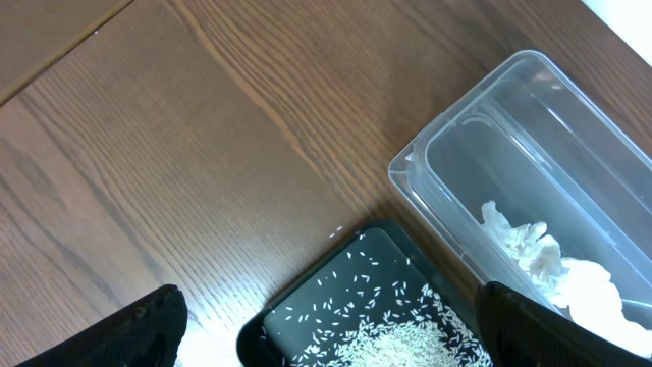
1. Fingertips to the white tissue at <572, 280>: how far? I need it in inches. Number only.
12.0
